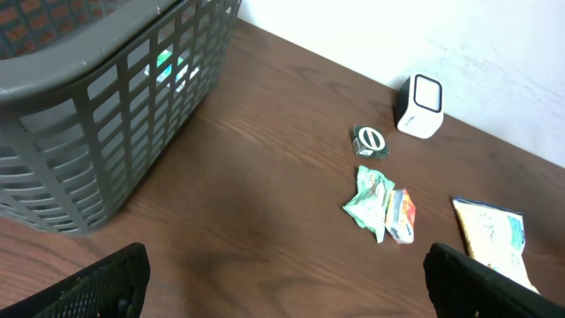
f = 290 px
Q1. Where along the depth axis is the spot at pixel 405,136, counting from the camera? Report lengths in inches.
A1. 25.0

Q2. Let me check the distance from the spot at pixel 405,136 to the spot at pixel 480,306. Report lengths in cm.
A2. 61.6

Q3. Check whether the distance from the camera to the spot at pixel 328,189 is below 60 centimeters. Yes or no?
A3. yes

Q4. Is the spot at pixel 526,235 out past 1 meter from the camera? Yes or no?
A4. no

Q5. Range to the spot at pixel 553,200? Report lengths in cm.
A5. 67.6

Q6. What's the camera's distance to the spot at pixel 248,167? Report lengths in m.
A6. 0.457

